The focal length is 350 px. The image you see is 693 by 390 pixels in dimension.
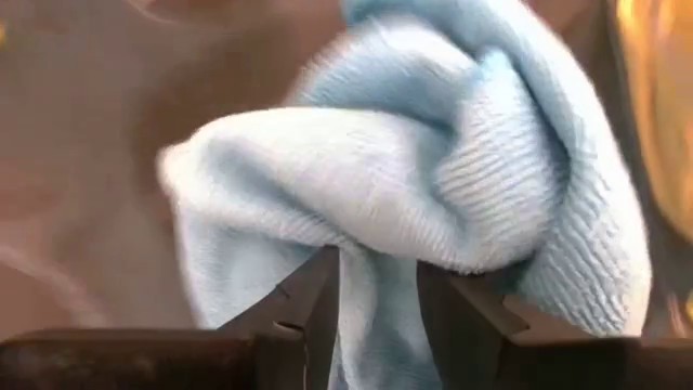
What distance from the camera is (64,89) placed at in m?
0.175

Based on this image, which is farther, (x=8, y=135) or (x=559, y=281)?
(x=8, y=135)

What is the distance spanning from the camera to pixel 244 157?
9.9 cm

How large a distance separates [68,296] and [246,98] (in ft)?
0.435

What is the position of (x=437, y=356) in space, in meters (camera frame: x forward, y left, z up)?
(0.088, -0.023, -0.040)

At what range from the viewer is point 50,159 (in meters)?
0.174

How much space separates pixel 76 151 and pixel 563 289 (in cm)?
21.3

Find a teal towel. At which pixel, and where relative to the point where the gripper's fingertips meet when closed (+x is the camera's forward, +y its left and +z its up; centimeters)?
(434, 163), offset (-2.4, -1.0, 2.7)

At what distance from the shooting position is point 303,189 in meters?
0.093

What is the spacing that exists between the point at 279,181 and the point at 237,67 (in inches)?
4.29

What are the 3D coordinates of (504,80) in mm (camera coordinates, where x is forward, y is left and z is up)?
(80, -36, 26)

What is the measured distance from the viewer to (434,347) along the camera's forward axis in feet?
0.294

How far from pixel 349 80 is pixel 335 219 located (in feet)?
0.126

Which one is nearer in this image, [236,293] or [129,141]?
[236,293]

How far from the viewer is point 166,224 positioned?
0.573ft

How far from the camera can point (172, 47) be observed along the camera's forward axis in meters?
0.177

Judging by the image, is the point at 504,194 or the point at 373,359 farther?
the point at 373,359

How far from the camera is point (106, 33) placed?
0.579 ft
